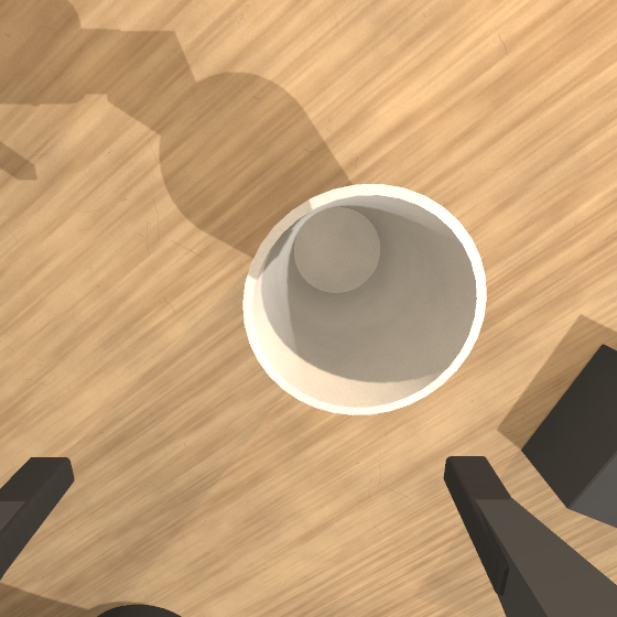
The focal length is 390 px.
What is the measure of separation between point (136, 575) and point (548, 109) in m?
0.394

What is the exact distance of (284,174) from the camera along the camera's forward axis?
201 millimetres

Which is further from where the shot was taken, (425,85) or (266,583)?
(266,583)

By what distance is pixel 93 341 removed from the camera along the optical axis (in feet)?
0.749

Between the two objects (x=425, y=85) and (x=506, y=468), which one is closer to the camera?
(x=425, y=85)

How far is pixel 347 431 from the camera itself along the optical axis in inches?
9.94

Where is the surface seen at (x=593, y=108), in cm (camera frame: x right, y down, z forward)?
(14.0, -9.8, 19.4)

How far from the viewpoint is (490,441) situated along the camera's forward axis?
25.7 centimetres

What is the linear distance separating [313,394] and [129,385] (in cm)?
15.4

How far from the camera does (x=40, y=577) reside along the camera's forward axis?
28.9cm

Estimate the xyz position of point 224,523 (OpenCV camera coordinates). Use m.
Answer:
(-0.059, 0.150, 0.276)

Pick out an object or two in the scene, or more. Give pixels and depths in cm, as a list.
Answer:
- cup [365,299]: 20.1 cm

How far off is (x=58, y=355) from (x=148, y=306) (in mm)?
63

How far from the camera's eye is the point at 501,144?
19.8 cm

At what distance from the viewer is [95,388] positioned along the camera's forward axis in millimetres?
239

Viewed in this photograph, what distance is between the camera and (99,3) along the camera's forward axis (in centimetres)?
17.6

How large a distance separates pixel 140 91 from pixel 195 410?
0.176 meters
